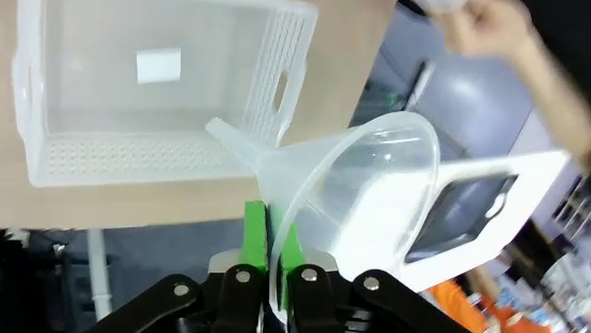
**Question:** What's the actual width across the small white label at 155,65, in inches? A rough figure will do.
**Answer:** Best guess: 2 in.

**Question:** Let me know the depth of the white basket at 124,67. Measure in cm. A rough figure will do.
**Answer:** The depth is 42 cm.

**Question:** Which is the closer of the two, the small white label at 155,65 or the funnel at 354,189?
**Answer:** The funnel, by the look of it.

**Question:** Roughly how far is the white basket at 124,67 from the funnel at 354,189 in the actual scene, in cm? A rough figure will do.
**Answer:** I'd say 33 cm.

